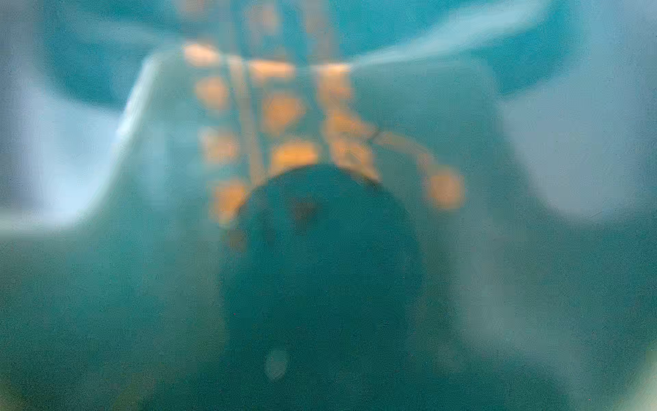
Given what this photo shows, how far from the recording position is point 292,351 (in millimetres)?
78

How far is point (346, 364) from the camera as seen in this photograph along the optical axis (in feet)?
0.233

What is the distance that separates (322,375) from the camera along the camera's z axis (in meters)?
0.070
